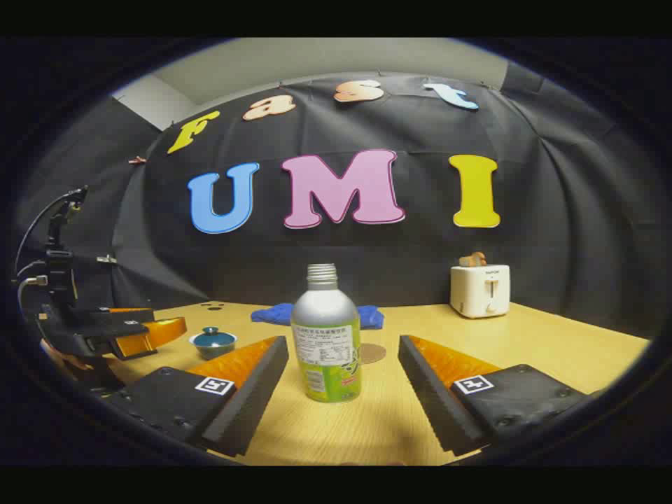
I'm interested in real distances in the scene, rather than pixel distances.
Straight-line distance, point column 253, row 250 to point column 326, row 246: 25.3 centimetres.
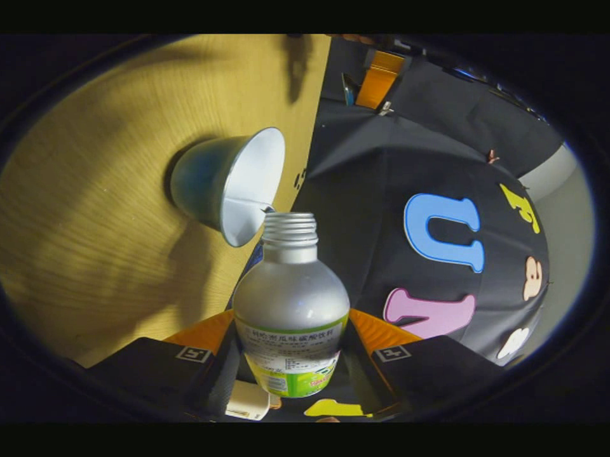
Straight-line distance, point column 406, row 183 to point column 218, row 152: 56.7 centimetres.
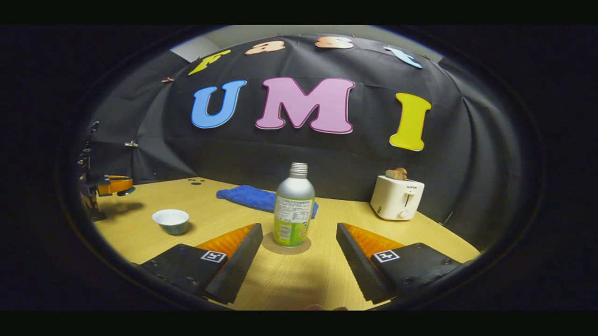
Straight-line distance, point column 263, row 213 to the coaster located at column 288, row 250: 18.8 centimetres.
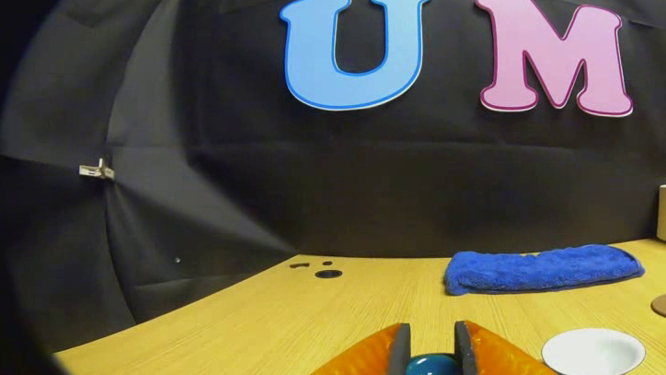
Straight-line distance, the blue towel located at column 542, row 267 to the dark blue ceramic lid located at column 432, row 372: 42.6 centimetres.
